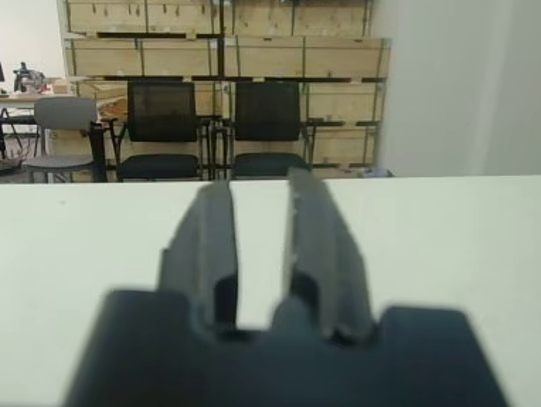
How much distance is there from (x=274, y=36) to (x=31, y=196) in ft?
8.943

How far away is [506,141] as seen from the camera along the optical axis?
105.75 inches

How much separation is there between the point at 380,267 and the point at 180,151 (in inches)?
101.01

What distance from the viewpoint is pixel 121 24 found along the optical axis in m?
3.132

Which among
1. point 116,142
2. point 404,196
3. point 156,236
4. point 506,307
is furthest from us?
point 116,142

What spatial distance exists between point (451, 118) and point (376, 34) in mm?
811

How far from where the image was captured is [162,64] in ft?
10.267

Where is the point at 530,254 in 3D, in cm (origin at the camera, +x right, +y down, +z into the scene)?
(25.1, 5.0, 40.9)

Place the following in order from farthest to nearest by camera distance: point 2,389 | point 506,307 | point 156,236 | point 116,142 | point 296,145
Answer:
1. point 296,145
2. point 116,142
3. point 156,236
4. point 506,307
5. point 2,389

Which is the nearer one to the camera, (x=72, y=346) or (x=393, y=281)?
(x=72, y=346)

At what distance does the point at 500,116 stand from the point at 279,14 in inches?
64.95

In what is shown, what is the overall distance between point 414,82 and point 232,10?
139.5 cm

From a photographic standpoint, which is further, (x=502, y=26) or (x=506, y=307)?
(x=502, y=26)

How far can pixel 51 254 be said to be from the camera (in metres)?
0.389

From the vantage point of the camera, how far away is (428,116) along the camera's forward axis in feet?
9.059

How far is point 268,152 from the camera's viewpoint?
292.9 cm

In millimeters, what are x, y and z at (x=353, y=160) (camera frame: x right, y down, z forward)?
(614, -314, 3141)

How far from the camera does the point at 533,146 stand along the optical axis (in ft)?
8.761

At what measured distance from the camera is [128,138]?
2.712 m

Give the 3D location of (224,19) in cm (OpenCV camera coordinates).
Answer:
(-33.8, -134.3, 310.5)

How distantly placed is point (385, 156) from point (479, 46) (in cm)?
84.8

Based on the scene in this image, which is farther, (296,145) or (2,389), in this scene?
(296,145)

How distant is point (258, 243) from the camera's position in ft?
1.404
